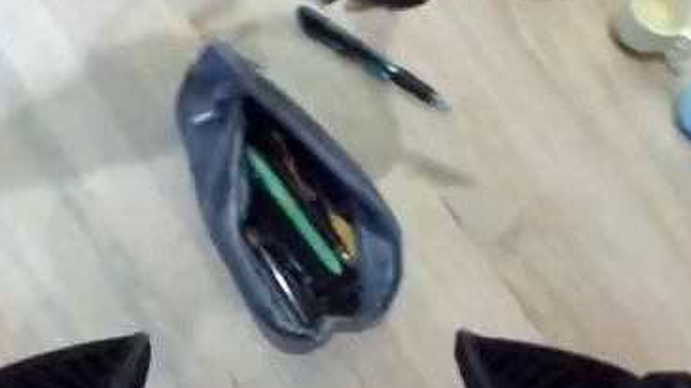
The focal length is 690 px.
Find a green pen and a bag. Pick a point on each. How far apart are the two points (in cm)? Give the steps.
Green pen: pixel (262, 169), depth ≈ 49.4 cm
Bag: pixel (296, 214), depth ≈ 49.1 cm
Difference across the image ≈ 4.1 cm
Depth difference = 49.4 − 49.1 = 0.3 cm
Straight-line distance = √(difference across the image² + depth difference²) = √(4.1² + 0.3²) = 4.1 cm
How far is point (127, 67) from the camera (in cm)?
54.6
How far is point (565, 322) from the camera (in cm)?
52.9
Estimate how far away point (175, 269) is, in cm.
51.9
